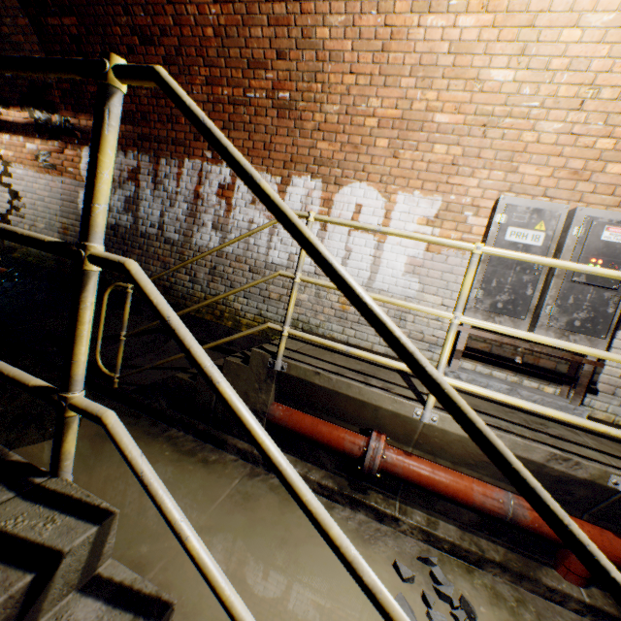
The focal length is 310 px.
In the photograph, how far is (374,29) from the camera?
9.84 ft

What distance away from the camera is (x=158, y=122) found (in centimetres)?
442

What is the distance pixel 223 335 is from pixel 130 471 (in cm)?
218

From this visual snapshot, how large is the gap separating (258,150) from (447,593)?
4.63 m

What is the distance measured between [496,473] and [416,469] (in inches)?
23.8

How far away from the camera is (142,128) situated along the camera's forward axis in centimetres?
454

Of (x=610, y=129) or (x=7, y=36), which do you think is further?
(x=7, y=36)

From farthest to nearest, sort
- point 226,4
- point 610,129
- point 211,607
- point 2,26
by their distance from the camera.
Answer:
1. point 2,26
2. point 226,4
3. point 610,129
4. point 211,607

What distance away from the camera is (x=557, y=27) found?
2551 millimetres

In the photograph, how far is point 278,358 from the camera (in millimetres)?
2656

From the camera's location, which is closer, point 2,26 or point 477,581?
point 477,581

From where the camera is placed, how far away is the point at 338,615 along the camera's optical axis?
5.63 ft

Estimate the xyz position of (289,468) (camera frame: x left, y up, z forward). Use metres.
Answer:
(0.05, -0.38, 0.75)

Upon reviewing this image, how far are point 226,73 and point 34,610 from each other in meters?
4.72

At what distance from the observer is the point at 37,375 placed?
326cm

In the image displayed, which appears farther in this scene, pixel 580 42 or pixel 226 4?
pixel 226 4

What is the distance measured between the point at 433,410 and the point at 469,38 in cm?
327

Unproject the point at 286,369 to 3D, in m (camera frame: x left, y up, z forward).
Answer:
(0.21, -0.51, 2.69)

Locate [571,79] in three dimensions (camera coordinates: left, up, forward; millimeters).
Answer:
(-2281, 2019, 2709)

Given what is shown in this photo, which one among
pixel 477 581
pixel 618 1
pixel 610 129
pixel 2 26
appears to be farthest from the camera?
pixel 2 26

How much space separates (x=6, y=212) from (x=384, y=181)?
681 centimetres

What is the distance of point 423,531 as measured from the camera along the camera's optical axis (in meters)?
2.34

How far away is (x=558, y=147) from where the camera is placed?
2.97m
